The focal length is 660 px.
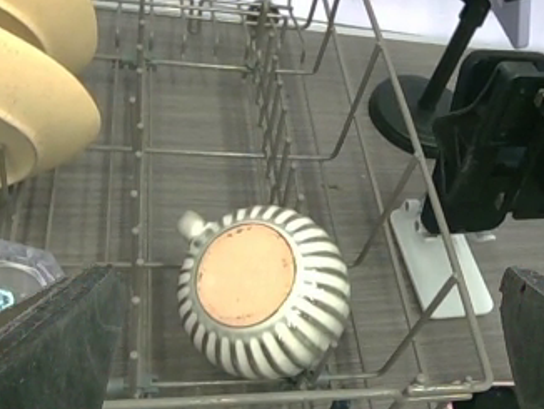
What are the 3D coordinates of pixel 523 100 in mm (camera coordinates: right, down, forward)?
(142, -58, 358)

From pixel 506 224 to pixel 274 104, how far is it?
0.247 meters

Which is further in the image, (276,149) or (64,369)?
(276,149)

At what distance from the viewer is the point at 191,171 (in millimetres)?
566

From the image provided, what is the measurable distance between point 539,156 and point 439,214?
0.070 meters

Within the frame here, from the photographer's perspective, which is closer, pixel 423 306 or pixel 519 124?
pixel 519 124

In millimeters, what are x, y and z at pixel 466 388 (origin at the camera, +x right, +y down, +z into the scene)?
(91, 86, 299)

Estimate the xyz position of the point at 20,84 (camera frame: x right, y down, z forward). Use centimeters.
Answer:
(-13.0, -6.2, 35.0)

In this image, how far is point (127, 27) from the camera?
0.660 m

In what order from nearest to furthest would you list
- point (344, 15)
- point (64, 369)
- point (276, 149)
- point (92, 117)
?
1. point (64, 369)
2. point (92, 117)
3. point (276, 149)
4. point (344, 15)

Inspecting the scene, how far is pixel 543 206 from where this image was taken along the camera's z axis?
397 millimetres

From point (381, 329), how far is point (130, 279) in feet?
0.632

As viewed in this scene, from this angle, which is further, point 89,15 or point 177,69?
point 177,69

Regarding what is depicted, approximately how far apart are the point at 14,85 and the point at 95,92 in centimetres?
25.3

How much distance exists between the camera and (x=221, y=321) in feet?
1.163

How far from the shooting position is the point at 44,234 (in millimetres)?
497

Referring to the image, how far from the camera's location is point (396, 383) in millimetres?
477

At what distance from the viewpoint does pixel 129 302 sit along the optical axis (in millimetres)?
471

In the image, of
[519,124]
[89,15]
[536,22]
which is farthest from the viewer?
[536,22]

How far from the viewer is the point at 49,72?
356 millimetres

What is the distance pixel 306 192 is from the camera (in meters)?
0.582

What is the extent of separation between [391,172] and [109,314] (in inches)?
19.72

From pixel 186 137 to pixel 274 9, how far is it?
0.191 metres
